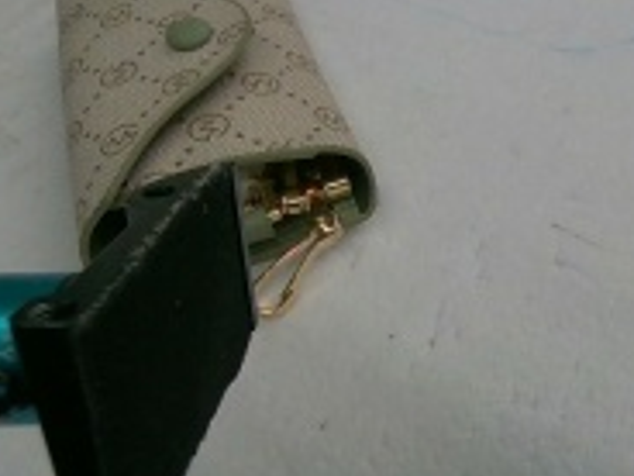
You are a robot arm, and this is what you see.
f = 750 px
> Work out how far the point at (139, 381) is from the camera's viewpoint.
8.1 centimeters.
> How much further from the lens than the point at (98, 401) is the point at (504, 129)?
12.2 centimeters.
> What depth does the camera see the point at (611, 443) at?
13.5 centimeters.
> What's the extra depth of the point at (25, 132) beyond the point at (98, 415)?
13.6 centimeters.
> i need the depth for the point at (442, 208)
18.0 centimeters.
